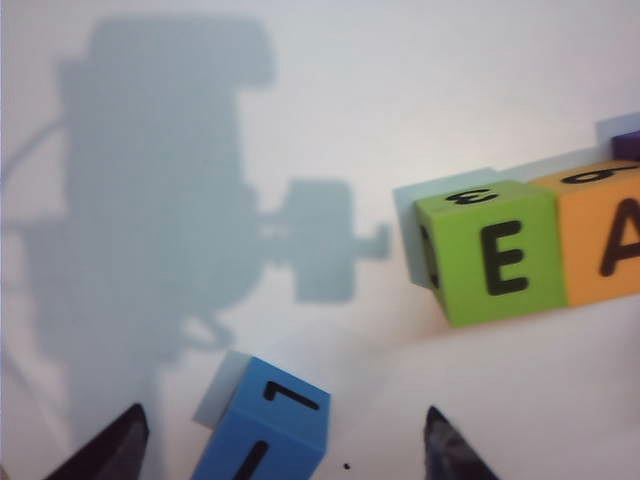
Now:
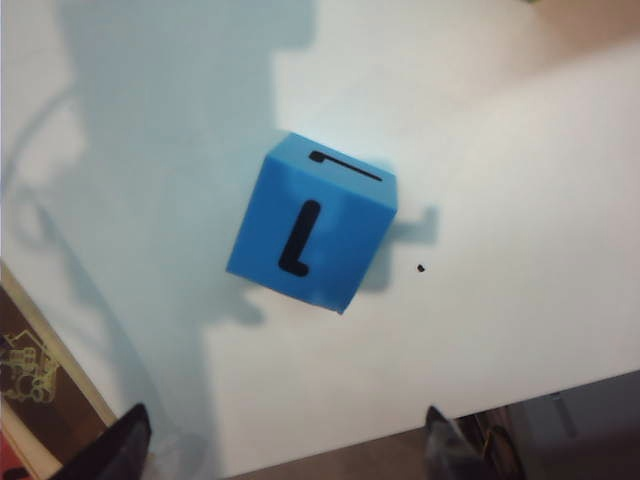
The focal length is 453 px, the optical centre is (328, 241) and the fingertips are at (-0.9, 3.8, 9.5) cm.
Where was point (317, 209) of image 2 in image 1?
[265, 448]
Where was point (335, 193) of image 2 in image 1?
[280, 438]
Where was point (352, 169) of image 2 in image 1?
[296, 399]
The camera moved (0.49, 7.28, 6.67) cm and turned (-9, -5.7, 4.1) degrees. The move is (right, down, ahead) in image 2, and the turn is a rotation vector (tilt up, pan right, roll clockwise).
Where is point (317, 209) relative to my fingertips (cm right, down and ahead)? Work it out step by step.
Same point in image 1: (265, 448)
Lens distortion: small
With the camera's turn undone = (265, 448) rotated by (9, 5.7, -4.1) degrees = (324, 368)
Parallax in y = 368 - 209 = 159 px
Pixels from centre = 368 - 241 = 127 px
Depth = (focal length * move down - pixels from centre * move ahead) / parallax = (453 * 7.28 - 127 * 6.67) / 159 = (3297.84 - 847.09) / 159 = 2450.75 / 159 = 15.4 cm
Right of the camera = (x - centre x) * depth / focal length = (317 - 328) * 15.4 / 453 = -0.4 cm
Down from the camera = (y - centre y) * depth / focal length = (209 - 241) * 15.4 / 453 = -1.1 cm
Offset = (right, down, depth) - fingertips = (-0.4, -1.1, 15.4) - (-0.9, 3.8, 9.5) = (0.5, -4.9, 5.9) cm
Between the fingers? no
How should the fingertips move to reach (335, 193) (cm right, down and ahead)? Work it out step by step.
Same point in image 1: (280, 438)
Lens distortion: small
With the camera's turn undone = (280, 438) rotated by (9, 5.7, -4.1) degrees = (338, 359)
Parallax in y = 359 - 193 = 166 px
Pixels from centre = 359 - 241 = 118 px
Depth = (focal length * move down - pixels from centre * move ahead) / parallax = (453 * 7.28 - 118 * 6.67) / 166 = (3297.84 - 787.06) / 166 = 2510.78 / 166 = 15.1 cm
Right of the camera = (x - centre x) * depth / focal length = (335 - 328) * 15.1 / 453 = 0.2 cm
Down from the camera = (y - centre y) * depth / focal length = (193 - 241) * 15.1 / 453 = -1.6 cm
Offset = (right, down, depth) - fingertips = (0.2, -1.6, 15.1) - (-0.9, 3.8, 9.5) = (1.1, -5.4, 5.6) cm
Between the fingers? no
